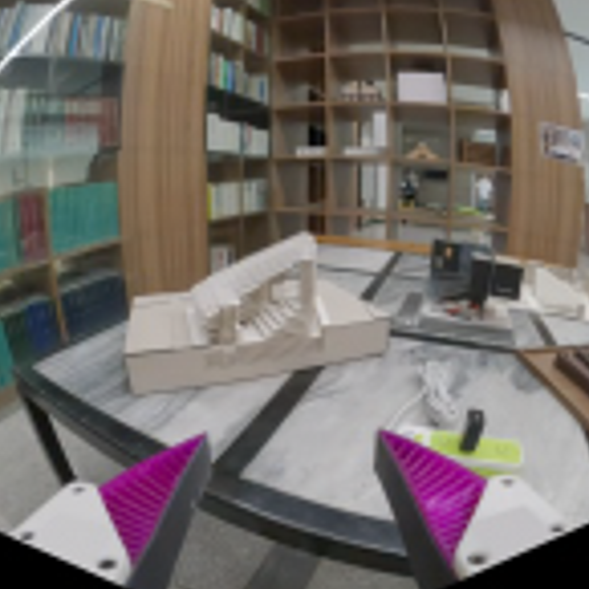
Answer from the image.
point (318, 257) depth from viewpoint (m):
1.75
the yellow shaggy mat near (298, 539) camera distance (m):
not in view
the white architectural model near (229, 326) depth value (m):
0.63
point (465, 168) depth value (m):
2.78
